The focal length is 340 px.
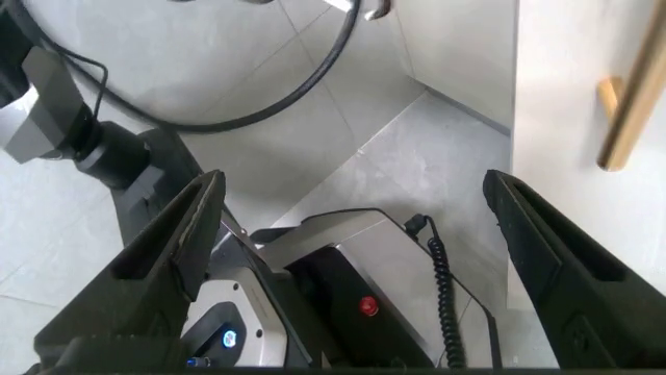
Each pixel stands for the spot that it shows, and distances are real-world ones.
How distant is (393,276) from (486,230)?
31.1 centimetres

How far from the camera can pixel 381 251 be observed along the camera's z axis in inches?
21.98

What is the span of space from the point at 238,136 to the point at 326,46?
295 millimetres

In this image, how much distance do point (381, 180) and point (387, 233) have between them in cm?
35.6

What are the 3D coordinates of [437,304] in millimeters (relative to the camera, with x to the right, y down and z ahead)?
(152, 169, 487)

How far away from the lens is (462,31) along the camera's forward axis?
60.8cm

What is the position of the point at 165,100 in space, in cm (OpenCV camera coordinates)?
(-32.9, -17.2, 66.7)

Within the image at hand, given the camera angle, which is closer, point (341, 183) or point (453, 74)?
point (453, 74)

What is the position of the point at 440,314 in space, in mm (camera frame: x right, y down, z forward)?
(152, 177, 472)

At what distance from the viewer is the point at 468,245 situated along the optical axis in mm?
733

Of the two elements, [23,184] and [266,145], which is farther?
[266,145]

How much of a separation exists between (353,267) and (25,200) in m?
0.622

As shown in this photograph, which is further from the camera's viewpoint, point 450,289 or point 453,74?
point 453,74

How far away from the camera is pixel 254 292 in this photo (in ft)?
1.083

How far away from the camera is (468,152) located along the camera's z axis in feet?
2.714

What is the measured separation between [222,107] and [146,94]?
0.149m

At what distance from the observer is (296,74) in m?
0.786

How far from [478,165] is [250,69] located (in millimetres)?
565

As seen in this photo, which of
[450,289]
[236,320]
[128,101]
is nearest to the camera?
[236,320]

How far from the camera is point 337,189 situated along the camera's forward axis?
99.5 centimetres

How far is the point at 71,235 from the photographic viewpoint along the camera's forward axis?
0.705m

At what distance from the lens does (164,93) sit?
2.161 feet

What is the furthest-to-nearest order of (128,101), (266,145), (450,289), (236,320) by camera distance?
(266,145) → (128,101) → (450,289) → (236,320)
